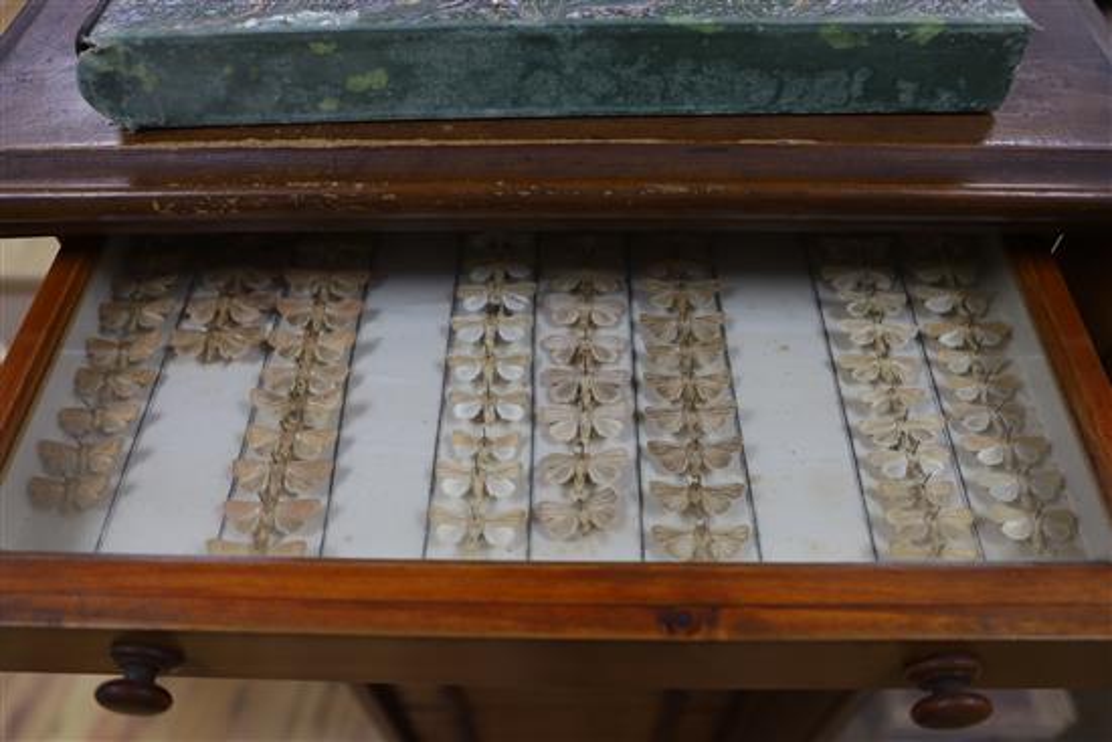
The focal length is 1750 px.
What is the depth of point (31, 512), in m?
0.657
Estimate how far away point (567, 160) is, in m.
0.687
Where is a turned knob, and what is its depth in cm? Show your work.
Pixel: (949, 692)
Edge pixels: (924, 660), (971, 724)
Size in the image = sqrt((971 - 924)**2 + (724 - 660)**2) = 79 px
Real size ~ 2.8 cm
Depth = focal length * real size / size in the image = 1750 * 2.8 / 79 = 62.0 cm
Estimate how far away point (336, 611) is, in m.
0.598
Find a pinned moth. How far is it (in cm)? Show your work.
Pixel: (474, 524)
Edge pixels: (429, 520), (520, 530)
Size in the image = sqrt((520 - 429)**2 + (530 - 520)**2) = 92 px
Real size ~ 3.4 cm
Depth = focal length * real size / size in the image = 1750 * 3.4 / 92 = 64.7 cm
